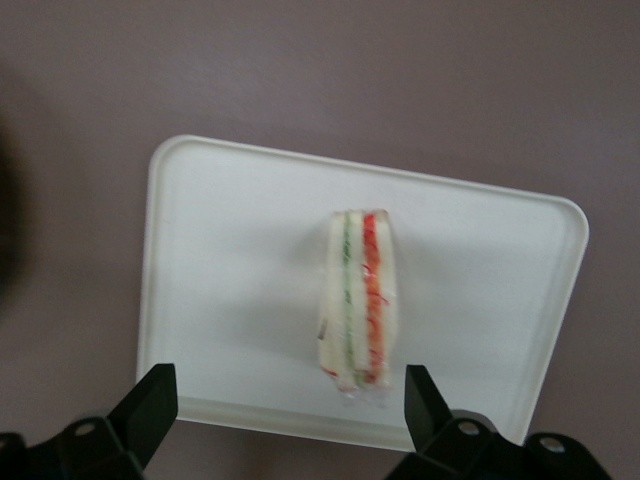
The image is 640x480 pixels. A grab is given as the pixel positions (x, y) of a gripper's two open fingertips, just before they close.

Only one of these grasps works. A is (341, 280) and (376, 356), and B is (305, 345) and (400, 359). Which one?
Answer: B

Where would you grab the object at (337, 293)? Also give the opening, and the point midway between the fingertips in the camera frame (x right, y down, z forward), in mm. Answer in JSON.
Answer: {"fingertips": [[314, 316], [403, 321]], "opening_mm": 81, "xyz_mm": [33, 67, 353]}

